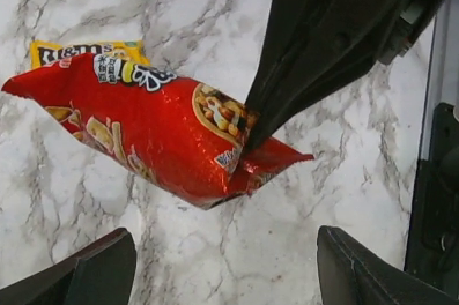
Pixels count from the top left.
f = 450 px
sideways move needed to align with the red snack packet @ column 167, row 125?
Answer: 2.6 cm left
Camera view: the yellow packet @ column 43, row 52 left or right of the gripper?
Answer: left
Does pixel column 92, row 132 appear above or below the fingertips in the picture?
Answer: above
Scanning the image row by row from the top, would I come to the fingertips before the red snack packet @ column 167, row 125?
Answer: no
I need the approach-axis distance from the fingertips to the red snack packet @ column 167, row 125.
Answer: 5.8 cm
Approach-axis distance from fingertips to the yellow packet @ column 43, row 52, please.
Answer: 33.7 cm
